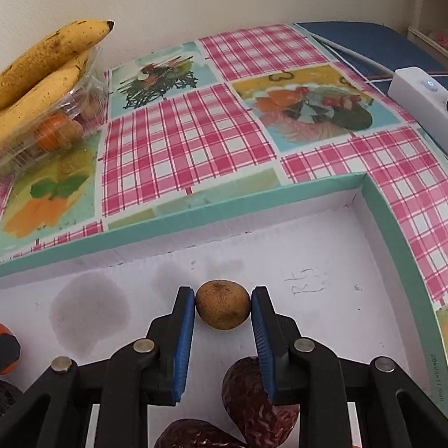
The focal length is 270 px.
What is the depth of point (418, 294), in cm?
9.7
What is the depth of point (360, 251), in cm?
13.3
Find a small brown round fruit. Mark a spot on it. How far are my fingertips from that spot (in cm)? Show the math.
Where the fingertips would meet: pixel (221, 299), depth ~ 12.9 cm
Small brown round fruit: pixel (222, 309), depth ~ 11.2 cm
Ahead = object depth - fingertip depth = 11.2 - 12.9 = -1.7 cm
Right of the fingertips ~ 0.0 cm
Down from the fingertips ~ 0.0 cm
Total distance = sqrt(ahead**2 + right**2 + down**2) = sqrt((-1.7)**2 + 0.0**2 + 0.0**2) = 1.7 cm
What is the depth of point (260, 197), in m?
0.128
